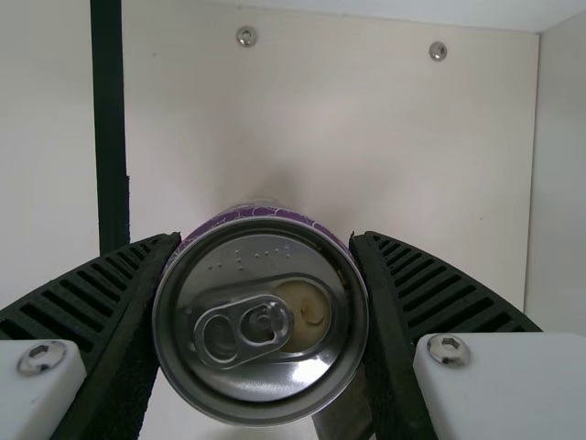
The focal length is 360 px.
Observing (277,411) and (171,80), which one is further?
(171,80)

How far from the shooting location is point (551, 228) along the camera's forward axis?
26.8 centimetres

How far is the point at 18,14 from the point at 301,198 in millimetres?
209

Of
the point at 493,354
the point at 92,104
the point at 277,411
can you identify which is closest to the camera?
the point at 493,354

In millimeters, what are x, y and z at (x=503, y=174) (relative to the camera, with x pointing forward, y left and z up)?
(278, -163, 35)

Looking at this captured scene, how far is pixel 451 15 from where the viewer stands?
0.818 ft

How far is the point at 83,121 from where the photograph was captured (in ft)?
0.75

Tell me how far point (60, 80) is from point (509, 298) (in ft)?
1.18

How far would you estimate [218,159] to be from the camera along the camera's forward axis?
0.24 metres

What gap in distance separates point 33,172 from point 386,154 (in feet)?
0.77

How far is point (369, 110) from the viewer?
257 mm

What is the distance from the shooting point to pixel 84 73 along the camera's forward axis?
226mm

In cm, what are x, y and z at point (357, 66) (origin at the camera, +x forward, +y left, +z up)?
(25.4, -4.5, 10.8)

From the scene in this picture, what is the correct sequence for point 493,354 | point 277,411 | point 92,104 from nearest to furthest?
point 493,354, point 277,411, point 92,104

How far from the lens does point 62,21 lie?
0.22 meters

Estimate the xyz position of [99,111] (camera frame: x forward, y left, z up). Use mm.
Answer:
(229, 125, 69)

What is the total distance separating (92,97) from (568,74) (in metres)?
0.33

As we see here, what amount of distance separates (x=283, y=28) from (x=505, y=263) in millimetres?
244

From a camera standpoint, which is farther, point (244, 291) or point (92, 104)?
point (92, 104)

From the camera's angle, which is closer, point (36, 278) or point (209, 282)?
point (209, 282)

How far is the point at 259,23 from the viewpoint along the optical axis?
0.24 metres

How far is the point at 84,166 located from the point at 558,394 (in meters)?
0.26

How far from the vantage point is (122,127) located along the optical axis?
0.23 m
